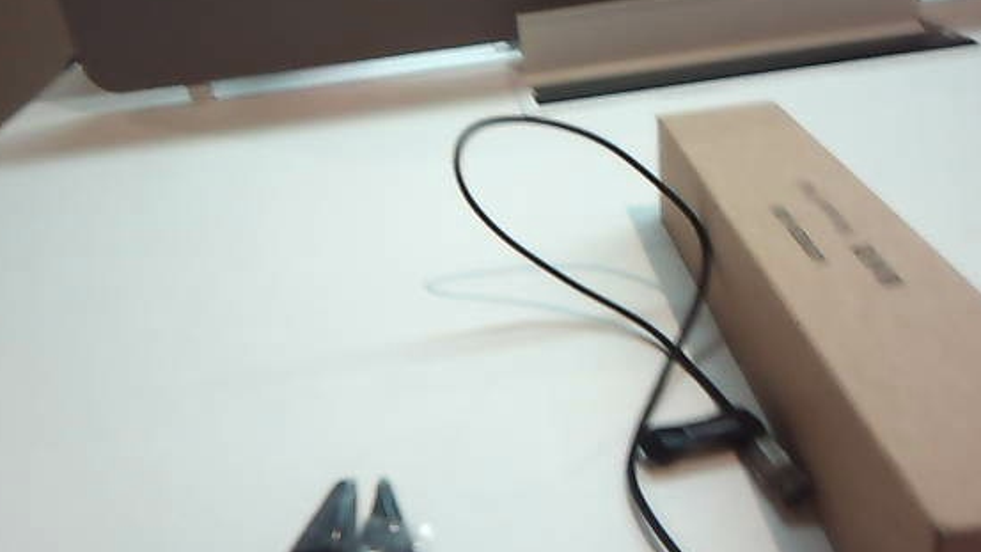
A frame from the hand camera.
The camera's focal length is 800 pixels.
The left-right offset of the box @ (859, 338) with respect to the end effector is 5.7 inches right.
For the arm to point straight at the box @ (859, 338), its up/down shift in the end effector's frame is 3.7 inches down.
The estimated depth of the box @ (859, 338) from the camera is 10.5 inches.
